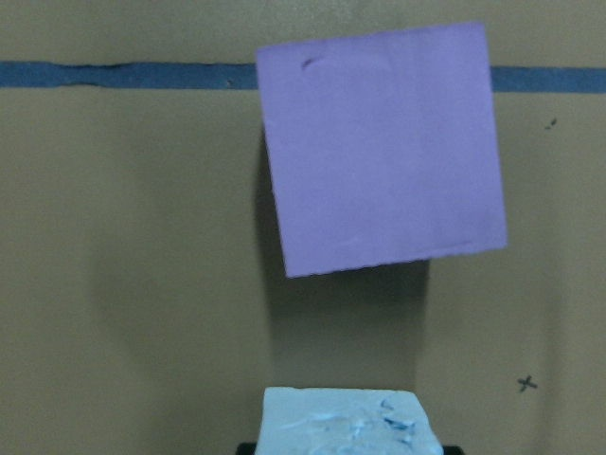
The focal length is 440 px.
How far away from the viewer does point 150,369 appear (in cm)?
17.5

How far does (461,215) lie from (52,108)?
0.15 metres

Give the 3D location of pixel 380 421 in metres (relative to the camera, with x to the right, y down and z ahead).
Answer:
(0.026, 0.066, 0.148)

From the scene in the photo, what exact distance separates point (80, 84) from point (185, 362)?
115mm

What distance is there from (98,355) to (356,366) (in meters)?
0.10

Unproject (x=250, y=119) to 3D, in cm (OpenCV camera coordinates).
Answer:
(-2.1, -4.1, 17.0)

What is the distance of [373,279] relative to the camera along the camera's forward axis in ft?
0.58

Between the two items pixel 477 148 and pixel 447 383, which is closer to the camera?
pixel 477 148

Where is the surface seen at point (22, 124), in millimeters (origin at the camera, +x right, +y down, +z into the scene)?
(-108, -39, 167)

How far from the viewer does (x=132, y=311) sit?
17.3cm

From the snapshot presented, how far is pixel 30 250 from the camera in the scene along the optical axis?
170 millimetres

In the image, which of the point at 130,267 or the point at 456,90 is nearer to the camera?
the point at 456,90

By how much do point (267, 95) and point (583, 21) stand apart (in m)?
0.14

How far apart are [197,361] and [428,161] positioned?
0.12 meters

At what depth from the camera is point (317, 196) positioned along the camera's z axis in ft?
0.37

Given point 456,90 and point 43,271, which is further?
point 43,271

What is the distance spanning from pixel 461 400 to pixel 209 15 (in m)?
0.18

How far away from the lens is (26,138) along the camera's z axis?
167 millimetres

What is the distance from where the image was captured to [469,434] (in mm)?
182

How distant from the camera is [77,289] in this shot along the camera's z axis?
172 millimetres

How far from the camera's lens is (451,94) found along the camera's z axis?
113 mm
